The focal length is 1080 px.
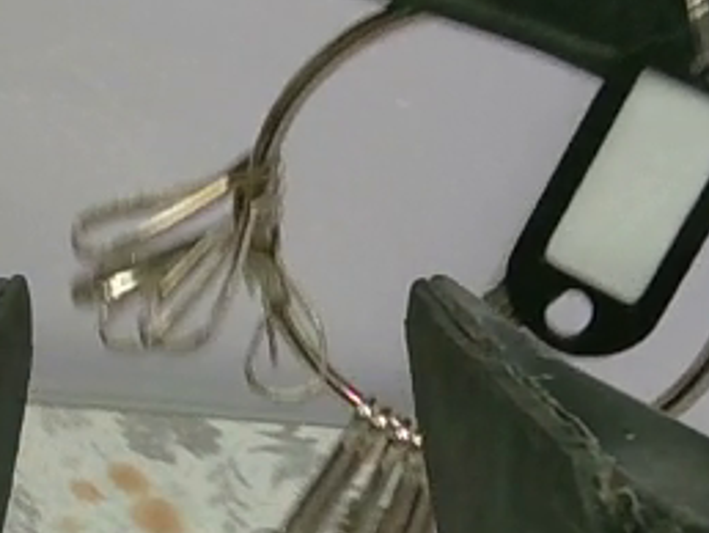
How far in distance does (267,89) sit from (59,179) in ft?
0.563

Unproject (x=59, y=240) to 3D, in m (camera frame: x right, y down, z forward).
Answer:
(-0.227, -0.020, 0.807)

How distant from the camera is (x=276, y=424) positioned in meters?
0.912

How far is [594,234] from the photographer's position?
0.151 meters

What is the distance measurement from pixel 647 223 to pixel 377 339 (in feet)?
2.823

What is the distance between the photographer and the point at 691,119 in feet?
0.496

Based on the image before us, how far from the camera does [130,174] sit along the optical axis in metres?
0.803

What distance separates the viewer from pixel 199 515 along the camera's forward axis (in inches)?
30.57

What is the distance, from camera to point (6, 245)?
0.791 meters

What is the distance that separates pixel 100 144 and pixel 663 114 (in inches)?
26.40

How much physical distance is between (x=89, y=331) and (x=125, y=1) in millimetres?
284

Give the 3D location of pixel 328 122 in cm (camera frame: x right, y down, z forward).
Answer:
(-2.2, -11.5, 85.2)

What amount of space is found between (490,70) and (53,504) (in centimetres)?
47.8

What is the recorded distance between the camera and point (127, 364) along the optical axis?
90.1 centimetres

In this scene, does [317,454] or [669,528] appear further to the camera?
[317,454]

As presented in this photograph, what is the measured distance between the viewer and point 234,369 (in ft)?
3.130

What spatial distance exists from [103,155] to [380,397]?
0.401m

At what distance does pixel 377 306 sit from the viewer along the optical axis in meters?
0.986

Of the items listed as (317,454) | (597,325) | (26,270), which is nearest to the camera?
(597,325)

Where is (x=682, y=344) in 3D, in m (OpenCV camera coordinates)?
(0.253, 0.059, 0.881)

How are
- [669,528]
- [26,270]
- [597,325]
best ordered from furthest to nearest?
[26,270] → [597,325] → [669,528]
